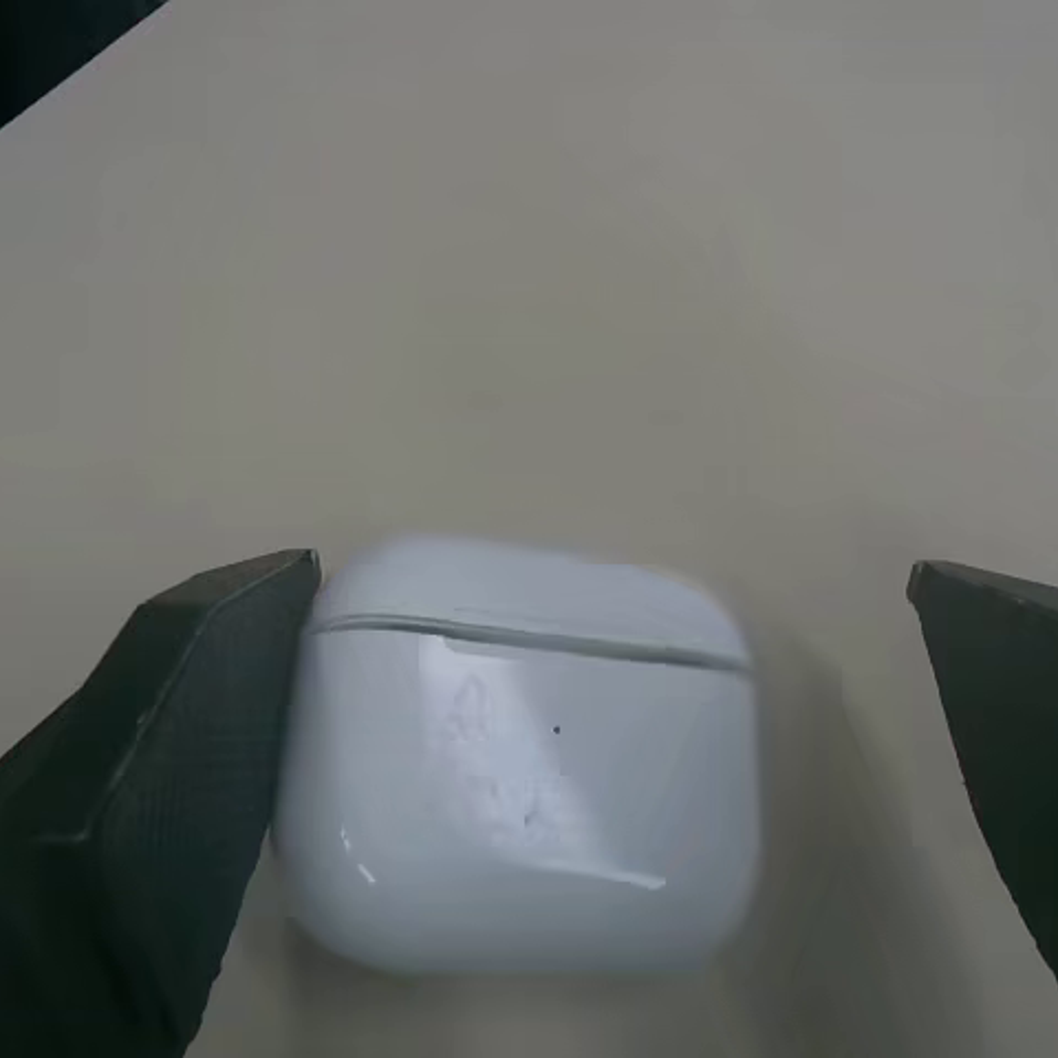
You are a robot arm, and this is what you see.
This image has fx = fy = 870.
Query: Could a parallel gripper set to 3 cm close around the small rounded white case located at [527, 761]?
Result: No
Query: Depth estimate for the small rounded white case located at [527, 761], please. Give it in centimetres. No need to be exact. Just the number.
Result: 8
